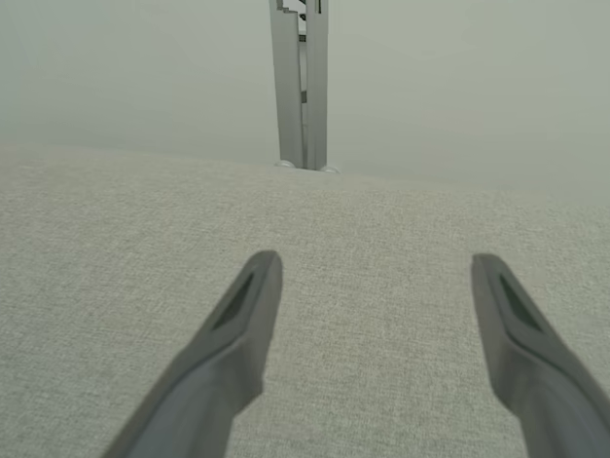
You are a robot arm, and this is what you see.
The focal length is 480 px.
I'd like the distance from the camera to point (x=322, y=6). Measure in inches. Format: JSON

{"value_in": 25.8}

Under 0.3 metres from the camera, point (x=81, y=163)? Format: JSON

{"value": false}

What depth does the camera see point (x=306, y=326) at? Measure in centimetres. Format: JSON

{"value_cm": 26.7}

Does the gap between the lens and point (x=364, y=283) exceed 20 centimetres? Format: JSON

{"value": true}

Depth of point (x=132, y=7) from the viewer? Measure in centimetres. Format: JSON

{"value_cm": 71.8}

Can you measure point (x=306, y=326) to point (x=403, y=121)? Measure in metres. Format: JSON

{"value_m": 0.512}

